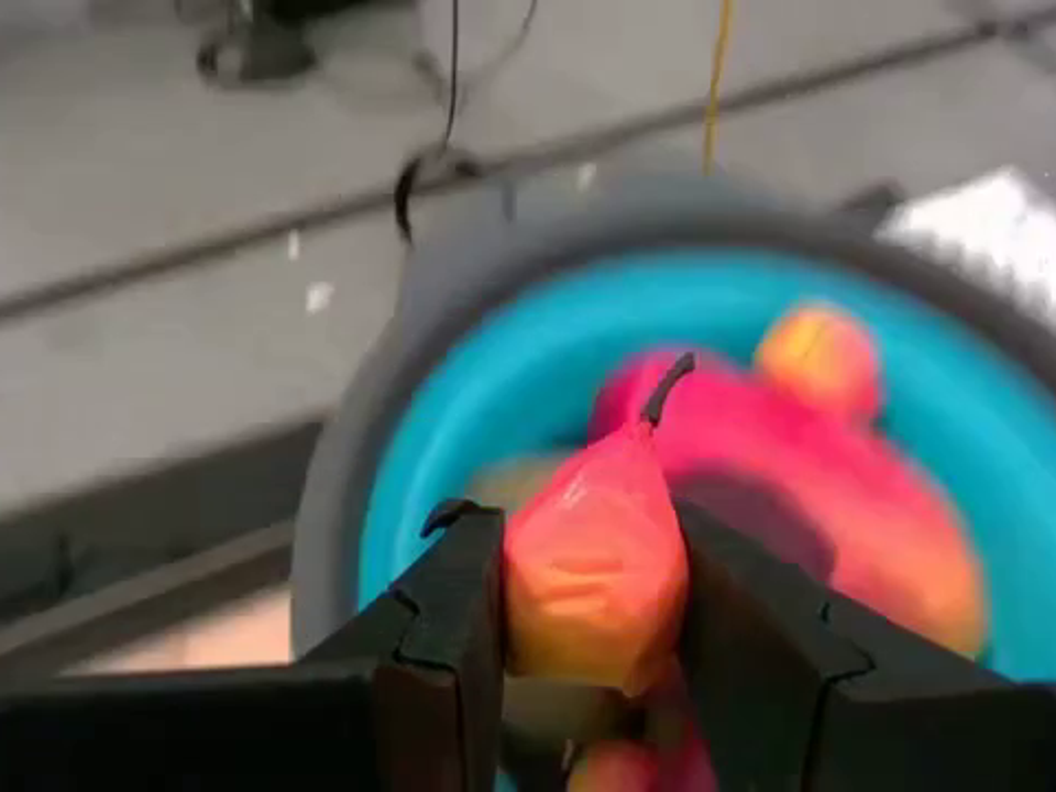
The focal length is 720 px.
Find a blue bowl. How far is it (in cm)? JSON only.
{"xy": [1046, 518], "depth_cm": 17.7}
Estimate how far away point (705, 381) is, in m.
0.183
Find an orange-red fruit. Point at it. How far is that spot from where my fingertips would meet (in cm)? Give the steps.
Where the fingertips would meet: pixel (588, 528), depth ≈ 11.0 cm
Orange-red fruit: pixel (597, 559), depth ≈ 8.9 cm
Ahead = object depth - fingertip depth = 8.9 - 11.0 = -2.1 cm
Right of the fingertips ≈ -0.1 cm
Down from the fingertips ≈ 0.0 cm
Straight-line distance = sqrt(ahead^2 + right^2 + down^2) = sqrt((-2.1)^2 + (-0.1)^2 + 0.0^2) = 2.1 cm
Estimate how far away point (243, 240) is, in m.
1.574
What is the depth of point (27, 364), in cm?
138.9
